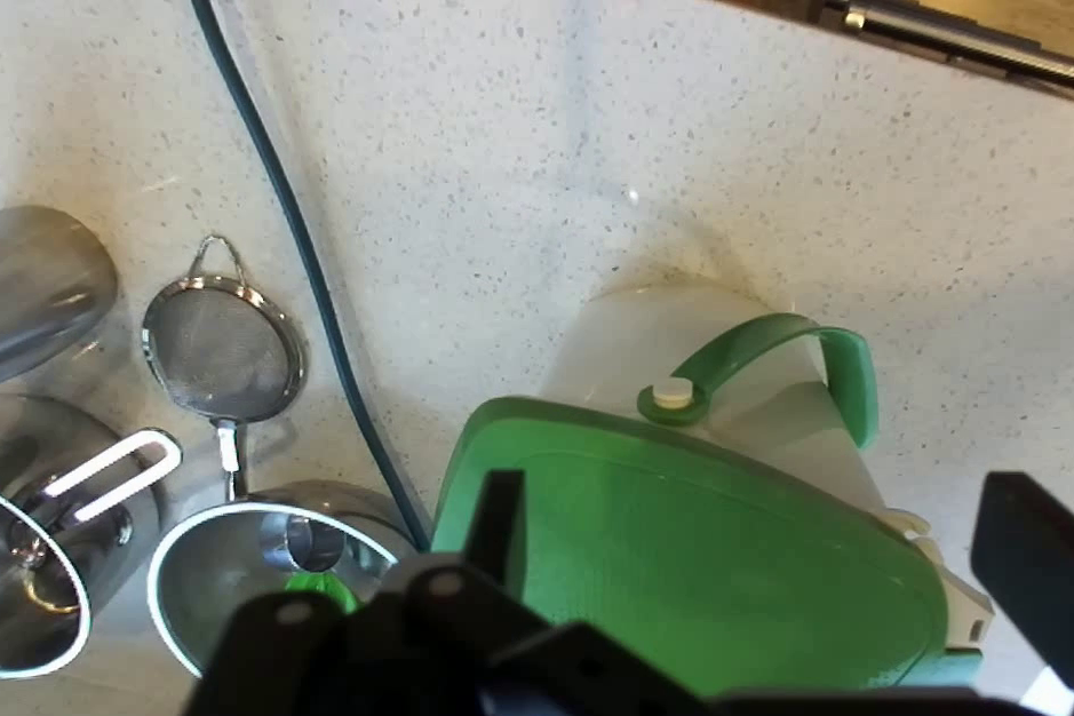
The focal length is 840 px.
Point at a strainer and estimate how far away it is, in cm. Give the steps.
Pixel: (221, 339)
Endpoints: (171, 397), (293, 326)
Size in pixels = sqrt((293 - 171)^2 + (397 - 326)^2) = 141 px
True size ≈ 9.1 cm
Distance = focal length * true size / size in pixels = 840 * 9.1 / 141 = 54.2 cm
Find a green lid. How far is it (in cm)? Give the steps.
Pixel: (739, 575)
Endpoints: (457, 447), (913, 665)
Size in pixels = sqrt((913 - 457)^2 + (665 - 447)^2) = 505 px
True size ≈ 16.7 cm
Distance = focal length * true size / size in pixels = 840 * 16.7 / 505 = 27.8 cm
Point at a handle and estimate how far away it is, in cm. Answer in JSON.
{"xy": [144, 438], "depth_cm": 44.1}
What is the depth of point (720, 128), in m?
0.442
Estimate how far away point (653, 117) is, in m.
0.443
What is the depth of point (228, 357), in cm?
52.4
